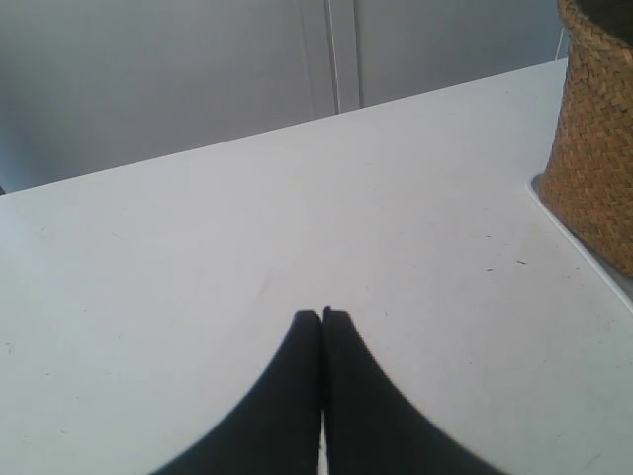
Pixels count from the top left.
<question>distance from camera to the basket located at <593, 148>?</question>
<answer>About 0.41 meters.</answer>
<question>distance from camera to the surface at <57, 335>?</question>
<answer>About 0.49 meters.</answer>
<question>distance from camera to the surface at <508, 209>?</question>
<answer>About 0.56 meters.</answer>
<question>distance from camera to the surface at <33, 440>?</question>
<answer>About 0.41 meters.</answer>
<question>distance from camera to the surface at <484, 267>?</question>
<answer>About 0.50 meters.</answer>
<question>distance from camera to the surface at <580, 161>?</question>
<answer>About 0.43 meters.</answer>
